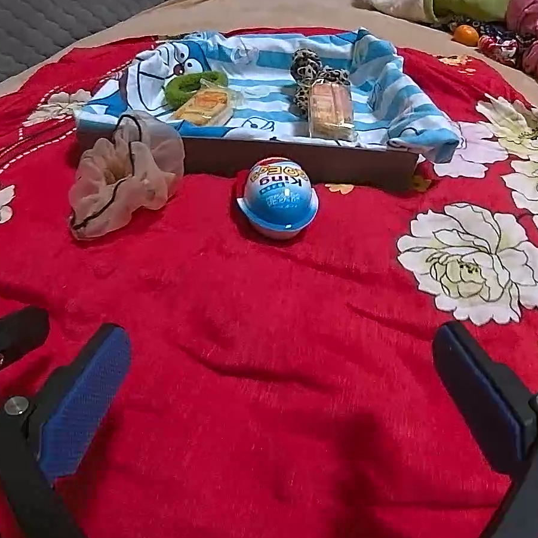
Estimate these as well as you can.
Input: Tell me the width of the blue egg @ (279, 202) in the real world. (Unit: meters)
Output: Around 0.047 m across.
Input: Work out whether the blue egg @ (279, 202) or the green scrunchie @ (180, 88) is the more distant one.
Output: That's the green scrunchie.
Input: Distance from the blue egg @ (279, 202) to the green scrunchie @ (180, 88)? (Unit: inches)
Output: The distance is about 10.6 in.
